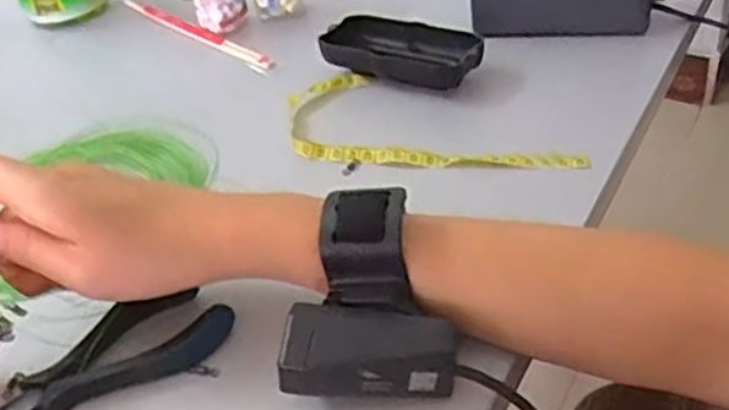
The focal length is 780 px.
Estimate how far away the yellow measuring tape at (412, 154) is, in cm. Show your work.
Edges: (290, 144), (589, 159)
True size ≈ 18.8 cm
Apparent size = √((589 − 290)² + (159 − 144)²) = 299 px
Distance = focal length × true size ÷ apparent size = 780 × 18.8 ÷ 299 = 49.0 cm
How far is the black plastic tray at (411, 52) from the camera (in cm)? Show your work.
Edges: (320, 35), (478, 67)
True size ≈ 10.9 cm
Apparent size = √((478 − 320)² + (67 − 35)²) = 161 px
Distance = focal length × true size ÷ apparent size = 780 × 10.9 ÷ 161 = 52.8 cm
